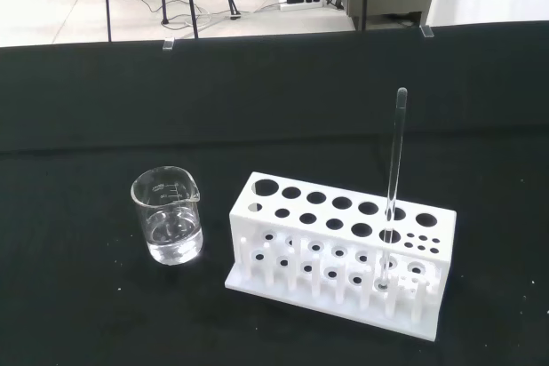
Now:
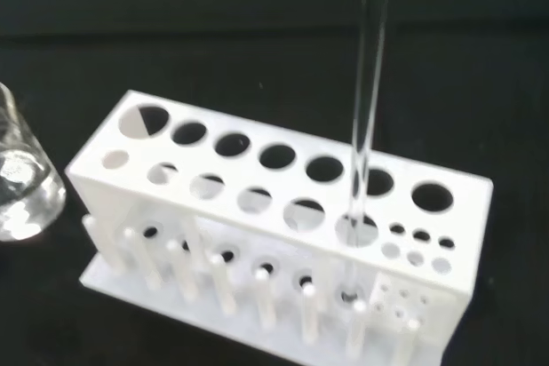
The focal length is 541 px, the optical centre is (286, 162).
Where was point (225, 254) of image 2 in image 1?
[306, 268]
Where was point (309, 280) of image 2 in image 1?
[360, 279]
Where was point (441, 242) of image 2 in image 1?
[433, 240]
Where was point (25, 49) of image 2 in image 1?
[155, 154]
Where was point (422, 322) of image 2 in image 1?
[426, 294]
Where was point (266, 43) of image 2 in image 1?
[311, 147]
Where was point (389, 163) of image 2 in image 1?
[402, 204]
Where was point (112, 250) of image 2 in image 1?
[247, 262]
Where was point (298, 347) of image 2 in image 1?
[357, 312]
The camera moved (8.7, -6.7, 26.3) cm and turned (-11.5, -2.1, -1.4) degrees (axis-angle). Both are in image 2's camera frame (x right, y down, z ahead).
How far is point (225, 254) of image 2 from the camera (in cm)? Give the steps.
Same point in image 1: (306, 268)
Lens distortion: small
Corrected for the turn = (306, 268) rotated by (11.5, 2.1, 1.4) degrees = (324, 159)
Shift in x = 324 - 225 = 99 px
Pixels from centre = 324 - 286 = 38 px
Depth = (focal length × move right - pixels from centre × move ahead) / shift = (541 × 8.7 - 38 × 26.3) / 99 = (4706.7 - 999.4) / 99 = 3707.3 / 99 = 37.4 cm
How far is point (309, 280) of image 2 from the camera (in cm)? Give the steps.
Same point in image 1: (360, 279)
Lens distortion: small
Corrected for the turn = (360, 279) rotated by (11.5, 2.1, 1.4) degrees = (377, 171)
Shift in y = 171 - 280 = -109 px
Pixels from centre = 171 - 162 = 9 px
Depth = (focal length × move down - pixels from centre × move ahead) / shift = (541 × (-6.7) - 9 × 26.3) / (-109) = (-3624.7 - 236.7) / (-109) = -3861.4 / (-109) = 35.4 cm
